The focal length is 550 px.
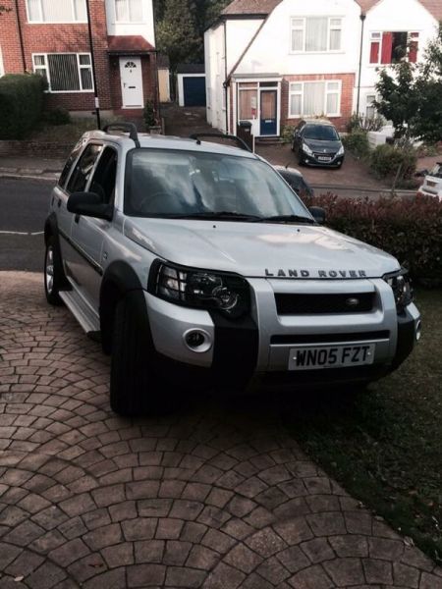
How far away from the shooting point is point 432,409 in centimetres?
418

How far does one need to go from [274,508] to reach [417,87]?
19.7 meters

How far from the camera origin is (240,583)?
2.47m

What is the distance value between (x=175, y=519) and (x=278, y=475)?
0.72 metres

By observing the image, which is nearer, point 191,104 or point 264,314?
point 264,314

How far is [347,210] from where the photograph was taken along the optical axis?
25.2 ft

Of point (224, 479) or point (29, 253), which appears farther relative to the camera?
point (29, 253)

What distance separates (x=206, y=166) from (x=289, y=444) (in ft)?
7.76

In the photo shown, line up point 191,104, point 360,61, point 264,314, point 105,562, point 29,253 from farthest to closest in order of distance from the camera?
point 191,104
point 360,61
point 29,253
point 264,314
point 105,562

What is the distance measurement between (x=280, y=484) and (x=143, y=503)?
789mm

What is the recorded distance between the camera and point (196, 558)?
2.60 m

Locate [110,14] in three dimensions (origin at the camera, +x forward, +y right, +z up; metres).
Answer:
(26.33, -5.27, 13.37)

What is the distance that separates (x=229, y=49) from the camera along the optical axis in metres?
29.7

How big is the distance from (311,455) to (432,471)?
2.43 ft

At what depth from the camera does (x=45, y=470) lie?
10.5 feet

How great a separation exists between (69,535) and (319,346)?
1660 millimetres

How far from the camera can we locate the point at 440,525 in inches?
116

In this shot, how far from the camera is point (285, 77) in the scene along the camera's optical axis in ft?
99.5

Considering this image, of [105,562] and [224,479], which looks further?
[224,479]

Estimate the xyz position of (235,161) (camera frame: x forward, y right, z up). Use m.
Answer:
(4.90, 0.13, 1.18)

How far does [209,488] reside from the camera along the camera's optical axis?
10.2 ft

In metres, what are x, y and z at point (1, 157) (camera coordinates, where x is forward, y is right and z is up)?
(21.39, -8.50, 5.31)

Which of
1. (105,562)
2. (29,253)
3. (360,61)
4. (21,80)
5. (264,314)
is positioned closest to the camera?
(105,562)
